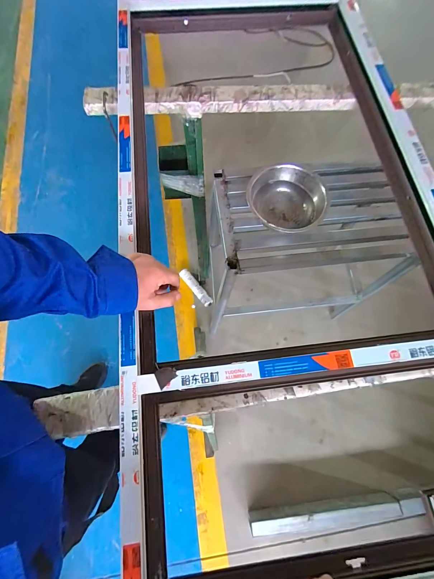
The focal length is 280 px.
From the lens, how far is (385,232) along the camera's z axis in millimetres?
726

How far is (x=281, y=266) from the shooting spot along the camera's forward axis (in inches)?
27.55

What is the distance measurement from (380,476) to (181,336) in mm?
1022

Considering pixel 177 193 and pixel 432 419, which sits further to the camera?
pixel 432 419

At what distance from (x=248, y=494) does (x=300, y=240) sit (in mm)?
1046

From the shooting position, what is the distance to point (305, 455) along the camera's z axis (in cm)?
116.0

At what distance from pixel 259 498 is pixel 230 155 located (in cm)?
181.8

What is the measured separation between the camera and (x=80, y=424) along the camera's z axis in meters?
0.47

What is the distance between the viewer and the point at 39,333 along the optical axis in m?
1.28

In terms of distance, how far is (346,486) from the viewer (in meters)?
1.13

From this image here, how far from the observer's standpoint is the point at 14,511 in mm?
231

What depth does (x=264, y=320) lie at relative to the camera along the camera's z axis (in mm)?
1394

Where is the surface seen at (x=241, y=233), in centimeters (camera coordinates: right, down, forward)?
(6.6, -15.0, 73.6)

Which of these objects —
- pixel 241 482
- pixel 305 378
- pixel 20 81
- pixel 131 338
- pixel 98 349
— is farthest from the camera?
pixel 20 81

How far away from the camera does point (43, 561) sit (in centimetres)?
23.5

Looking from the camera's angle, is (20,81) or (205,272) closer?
(205,272)

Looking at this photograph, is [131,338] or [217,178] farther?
[217,178]

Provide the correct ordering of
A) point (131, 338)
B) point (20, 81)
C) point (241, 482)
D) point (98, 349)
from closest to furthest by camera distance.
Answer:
point (131, 338) → point (241, 482) → point (98, 349) → point (20, 81)

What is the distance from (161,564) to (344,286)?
1.26 metres

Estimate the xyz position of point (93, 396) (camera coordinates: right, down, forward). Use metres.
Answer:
(-0.219, 0.190, 0.490)

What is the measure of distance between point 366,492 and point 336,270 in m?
0.95

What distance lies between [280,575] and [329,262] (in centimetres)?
61.0

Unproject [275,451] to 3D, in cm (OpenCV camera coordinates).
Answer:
(24.6, 68.4, 116.0)
